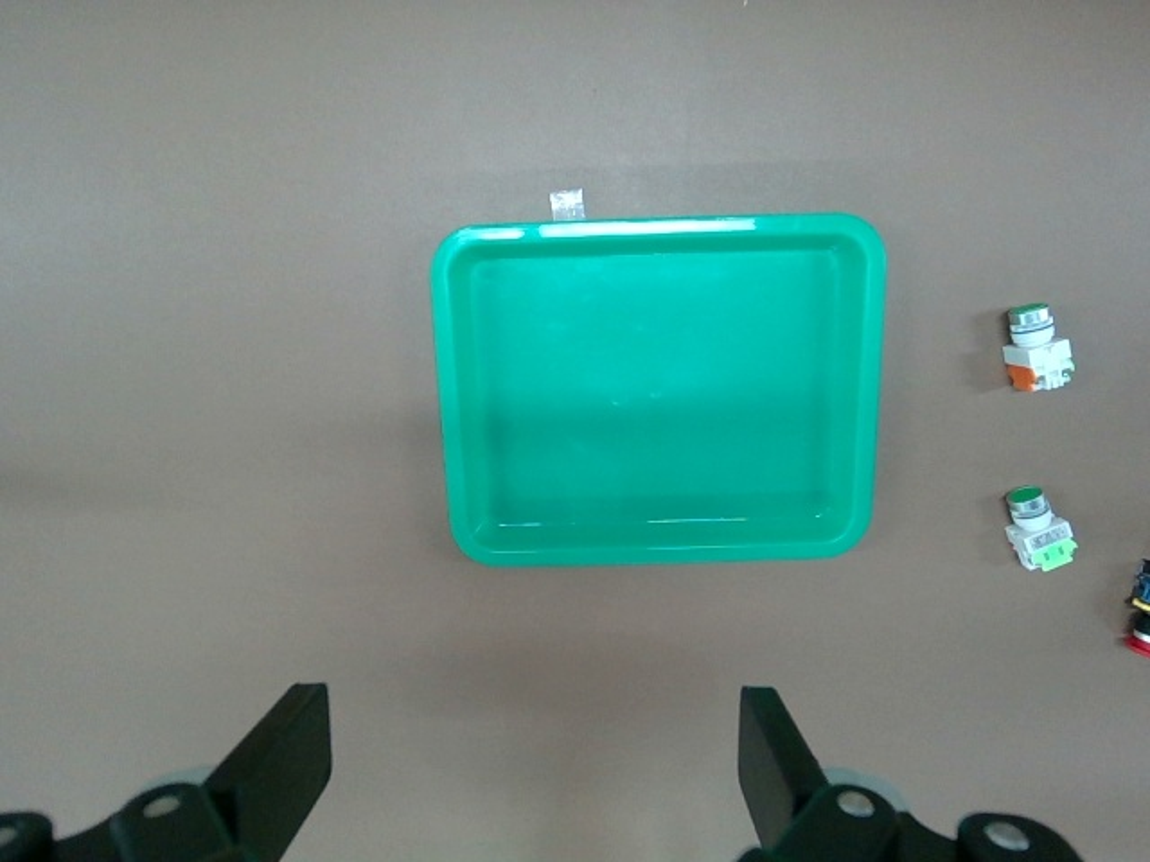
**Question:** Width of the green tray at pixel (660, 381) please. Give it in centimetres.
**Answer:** 32.6cm.

